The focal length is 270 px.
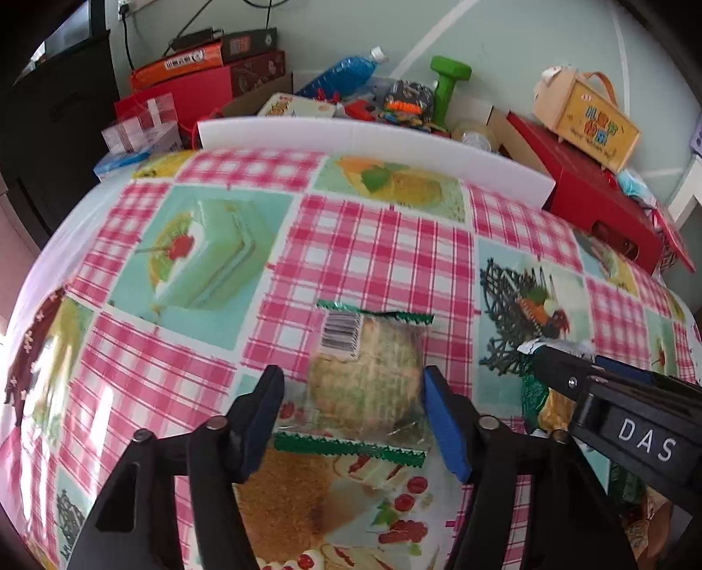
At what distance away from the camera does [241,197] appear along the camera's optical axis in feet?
0.579

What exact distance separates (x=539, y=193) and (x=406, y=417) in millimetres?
269

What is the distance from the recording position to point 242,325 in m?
0.140

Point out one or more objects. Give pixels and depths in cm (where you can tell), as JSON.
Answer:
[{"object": "white foam board", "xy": [373, 143], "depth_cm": 22.4}, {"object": "clear-wrapped round cracker pack", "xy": [366, 376]}, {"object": "green dumbbell", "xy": [447, 83], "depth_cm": 33.2}, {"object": "blue bottle", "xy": [342, 74], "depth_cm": 33.4}]

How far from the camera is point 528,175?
0.694 ft

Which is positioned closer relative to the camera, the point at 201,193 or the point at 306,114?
the point at 201,193

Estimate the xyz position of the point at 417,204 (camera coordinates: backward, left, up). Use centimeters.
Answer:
(-18.5, -4.9, 7.1)

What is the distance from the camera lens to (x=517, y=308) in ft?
0.515

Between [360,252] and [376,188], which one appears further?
[376,188]

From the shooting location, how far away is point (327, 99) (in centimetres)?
35.9

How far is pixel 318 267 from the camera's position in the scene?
0.520 feet

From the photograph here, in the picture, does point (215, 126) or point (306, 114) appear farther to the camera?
point (306, 114)

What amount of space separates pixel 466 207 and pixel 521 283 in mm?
73

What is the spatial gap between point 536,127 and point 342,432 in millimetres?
554

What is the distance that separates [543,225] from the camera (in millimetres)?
195

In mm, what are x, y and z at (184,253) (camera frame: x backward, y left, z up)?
(-156, 113, 33)

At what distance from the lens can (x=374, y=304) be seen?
0.151 meters

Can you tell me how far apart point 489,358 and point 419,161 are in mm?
189
